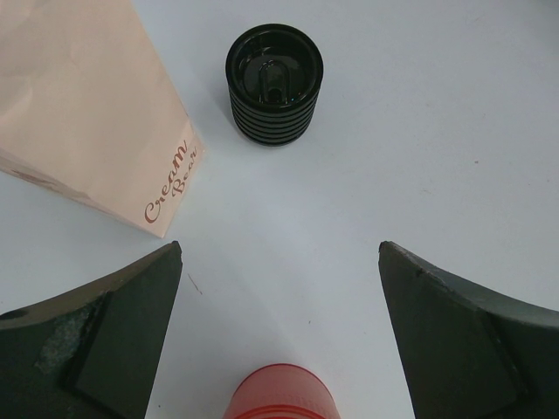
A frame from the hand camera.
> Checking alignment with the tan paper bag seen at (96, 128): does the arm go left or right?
Left.
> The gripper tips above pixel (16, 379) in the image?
Yes.
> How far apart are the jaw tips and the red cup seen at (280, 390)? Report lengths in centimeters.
13.7 cm.
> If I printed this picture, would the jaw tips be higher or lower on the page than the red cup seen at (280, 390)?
Higher.
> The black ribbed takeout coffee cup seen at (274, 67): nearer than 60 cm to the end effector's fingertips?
Yes.
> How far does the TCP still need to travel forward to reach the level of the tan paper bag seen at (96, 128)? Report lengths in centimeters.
9.1 cm.
